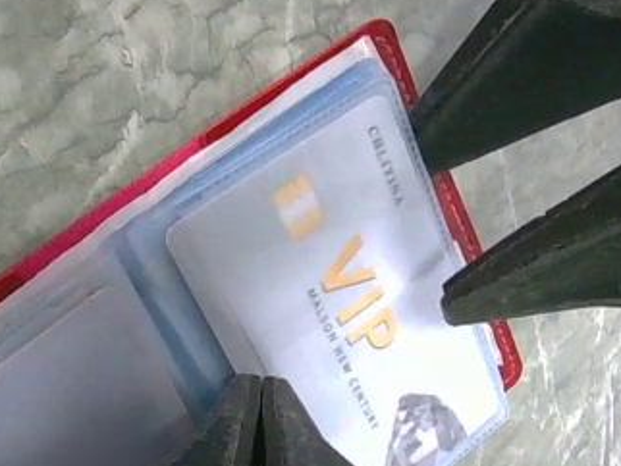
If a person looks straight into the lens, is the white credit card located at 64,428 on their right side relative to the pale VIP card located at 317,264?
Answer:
yes
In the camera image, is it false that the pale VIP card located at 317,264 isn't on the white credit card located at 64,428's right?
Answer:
yes
